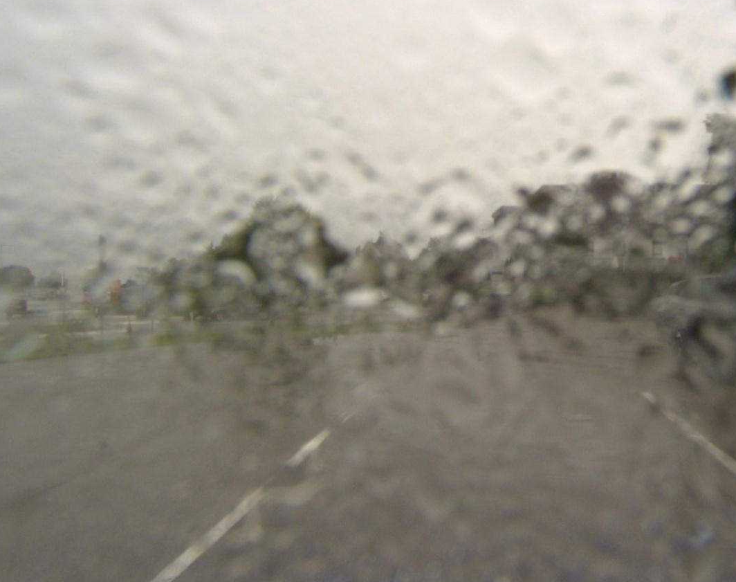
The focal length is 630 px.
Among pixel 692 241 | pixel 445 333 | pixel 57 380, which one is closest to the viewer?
pixel 57 380

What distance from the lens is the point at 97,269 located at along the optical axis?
17.6 metres

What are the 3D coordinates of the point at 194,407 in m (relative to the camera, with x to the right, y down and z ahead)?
(-2.26, 1.60, 9.30)

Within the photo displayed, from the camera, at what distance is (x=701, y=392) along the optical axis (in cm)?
836

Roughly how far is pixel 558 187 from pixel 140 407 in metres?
61.2

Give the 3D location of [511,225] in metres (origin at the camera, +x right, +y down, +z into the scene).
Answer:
(14.74, -6.59, 61.08)

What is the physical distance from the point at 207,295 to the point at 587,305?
31.5 m

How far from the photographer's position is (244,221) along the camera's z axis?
2670 centimetres

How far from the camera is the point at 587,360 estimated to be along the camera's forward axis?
12.4 m

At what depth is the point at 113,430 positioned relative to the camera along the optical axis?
8032mm

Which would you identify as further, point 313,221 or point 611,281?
point 611,281

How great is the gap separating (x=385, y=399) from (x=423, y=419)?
1556 millimetres

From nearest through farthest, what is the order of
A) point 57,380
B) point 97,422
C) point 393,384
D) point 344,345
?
point 97,422 < point 393,384 < point 57,380 < point 344,345

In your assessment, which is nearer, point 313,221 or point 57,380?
point 57,380

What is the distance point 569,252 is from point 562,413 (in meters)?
37.9

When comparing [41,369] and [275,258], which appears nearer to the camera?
[41,369]

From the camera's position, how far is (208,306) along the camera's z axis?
178 ft

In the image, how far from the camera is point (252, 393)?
1050 cm

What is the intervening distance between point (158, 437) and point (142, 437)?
0.63 ft

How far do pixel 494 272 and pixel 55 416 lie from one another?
1963 inches

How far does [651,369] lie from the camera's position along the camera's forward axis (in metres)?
10.6

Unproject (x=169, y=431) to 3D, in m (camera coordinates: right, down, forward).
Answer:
(-2.17, 1.62, 7.85)

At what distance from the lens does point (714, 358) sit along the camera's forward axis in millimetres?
9354
